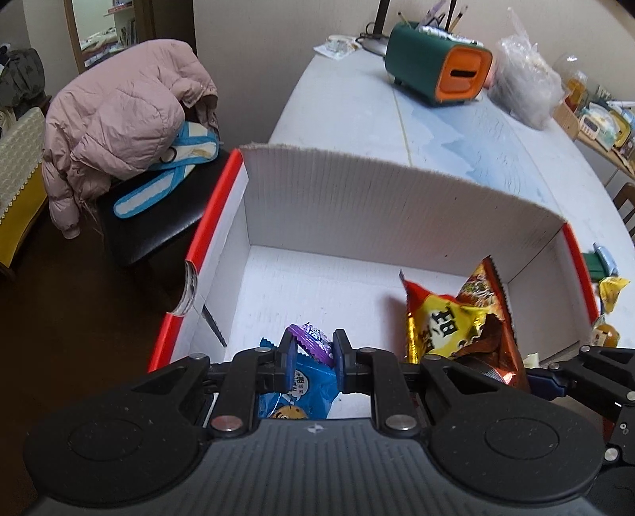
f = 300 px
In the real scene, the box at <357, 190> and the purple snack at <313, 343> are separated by 12.0cm, point to point.
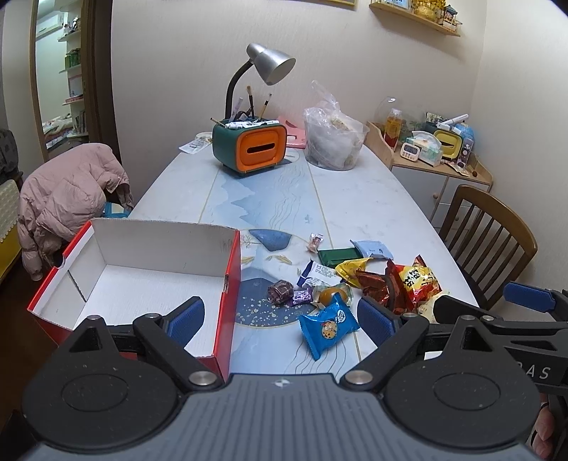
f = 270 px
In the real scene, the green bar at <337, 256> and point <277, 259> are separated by 11.8cm, point to point.
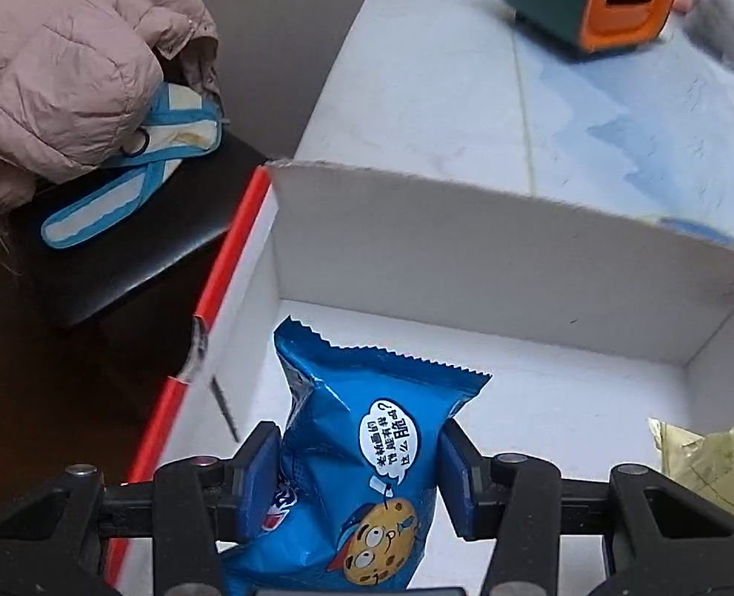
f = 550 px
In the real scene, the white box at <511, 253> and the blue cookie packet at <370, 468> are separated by 19.4cm, point to point.
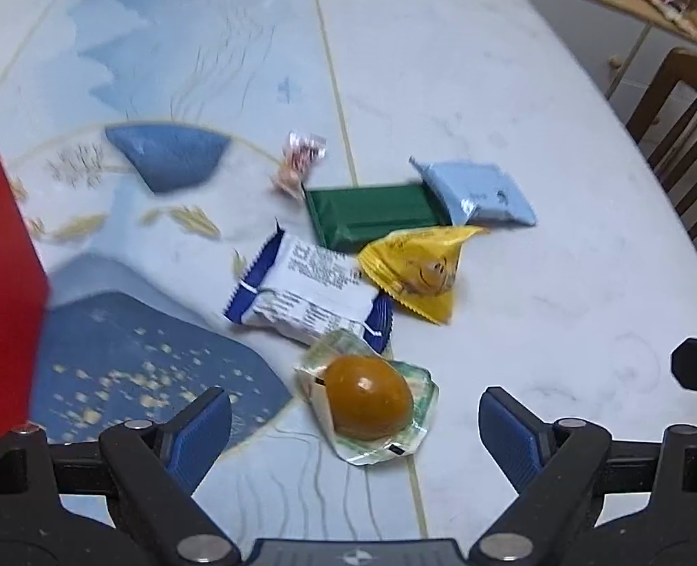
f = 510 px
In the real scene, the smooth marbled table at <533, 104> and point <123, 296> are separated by 40.3cm, point to point.
